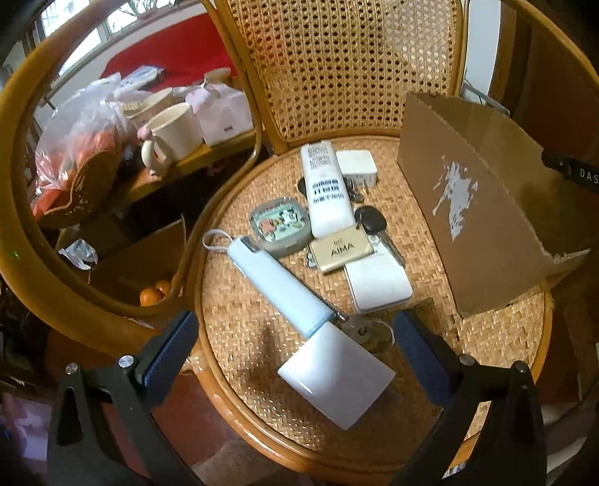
After turning the image a quarter turn clockwise, would the black key at (371,221) sit below or above the cream mug?
A: above
B: below

B

Would the black key at (371,221) take up less of the picture if it were relocated to the cream mug's position?
A: no
B: yes

B

If the white remote had been mistakenly moved to exactly where the cream mug is, which way would it need to go back in the image, right or left?
A: right
B: left

A

